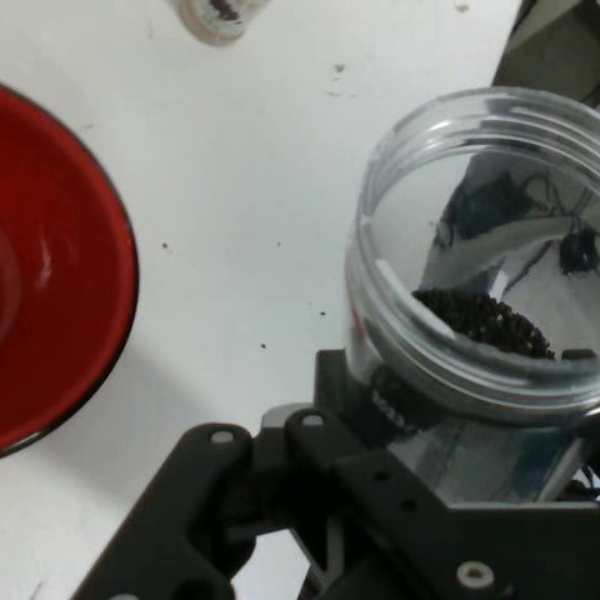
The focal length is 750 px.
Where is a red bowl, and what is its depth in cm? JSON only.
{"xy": [9, 263], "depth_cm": 33.4}
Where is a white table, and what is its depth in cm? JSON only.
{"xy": [248, 186], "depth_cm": 42.2}
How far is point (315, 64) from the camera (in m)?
0.466
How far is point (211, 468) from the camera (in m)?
0.128
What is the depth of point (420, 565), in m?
0.096
